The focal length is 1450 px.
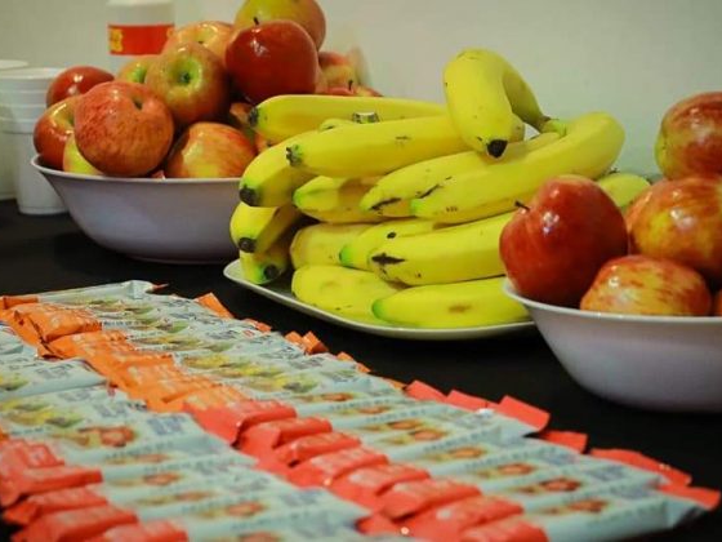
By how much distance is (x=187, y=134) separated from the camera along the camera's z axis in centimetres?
153

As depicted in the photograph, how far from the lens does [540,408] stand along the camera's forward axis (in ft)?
3.49

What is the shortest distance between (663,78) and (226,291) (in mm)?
483

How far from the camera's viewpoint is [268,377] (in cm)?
109

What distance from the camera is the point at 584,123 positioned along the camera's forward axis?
1319mm

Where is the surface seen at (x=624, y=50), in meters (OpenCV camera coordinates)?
(0.27, -0.22, 1.47)

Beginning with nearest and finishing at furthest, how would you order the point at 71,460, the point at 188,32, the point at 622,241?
1. the point at 71,460
2. the point at 622,241
3. the point at 188,32

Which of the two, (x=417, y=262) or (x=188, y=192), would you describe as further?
(x=188, y=192)

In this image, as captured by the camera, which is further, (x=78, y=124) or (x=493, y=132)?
(x=78, y=124)

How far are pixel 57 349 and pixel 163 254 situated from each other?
0.38m

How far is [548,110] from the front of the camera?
63.0 inches

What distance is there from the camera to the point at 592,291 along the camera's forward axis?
40.0 inches

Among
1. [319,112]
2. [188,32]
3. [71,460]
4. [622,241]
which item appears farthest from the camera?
[188,32]

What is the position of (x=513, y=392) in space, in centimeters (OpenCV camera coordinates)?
(12, 9, 110)

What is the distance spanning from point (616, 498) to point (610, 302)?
8.5 inches

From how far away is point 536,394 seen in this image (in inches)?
43.2

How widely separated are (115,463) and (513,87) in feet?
2.05

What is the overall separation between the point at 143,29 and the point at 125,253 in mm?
499

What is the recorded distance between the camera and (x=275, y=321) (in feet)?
4.35

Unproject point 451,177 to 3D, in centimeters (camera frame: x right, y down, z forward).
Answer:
(8, -8, 123)

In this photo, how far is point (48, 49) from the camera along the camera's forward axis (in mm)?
2320

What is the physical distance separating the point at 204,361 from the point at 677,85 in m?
0.57

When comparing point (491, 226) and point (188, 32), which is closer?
point (491, 226)
